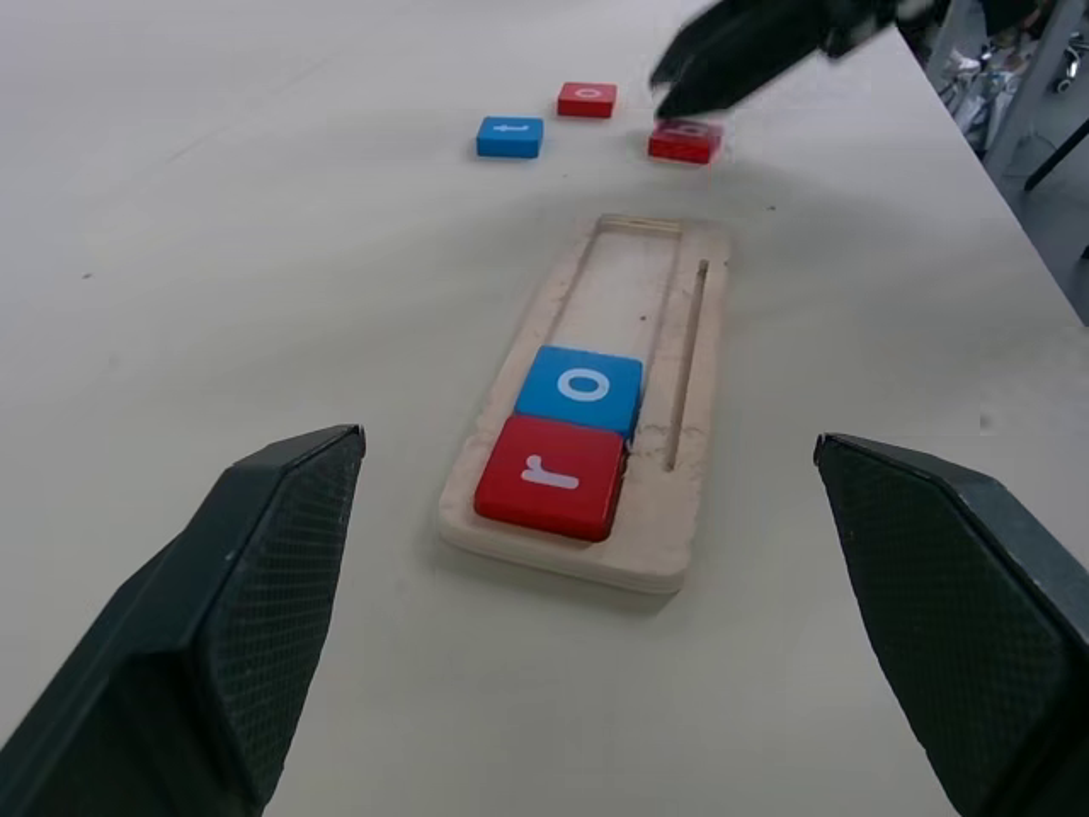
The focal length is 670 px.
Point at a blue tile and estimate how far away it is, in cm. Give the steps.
Pixel: (575, 387)
Edges: (529, 376), (639, 399)
Apparent size = √((639 − 529)² + (399 − 376)²) = 112 px
Actual size ≈ 2.8 cm
Distance from the camera = focal length × actual size / apparent size = 670 × 2.8 / 112 = 16.7 cm
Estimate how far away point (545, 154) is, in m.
0.307
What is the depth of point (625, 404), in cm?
16.3
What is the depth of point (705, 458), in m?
0.156
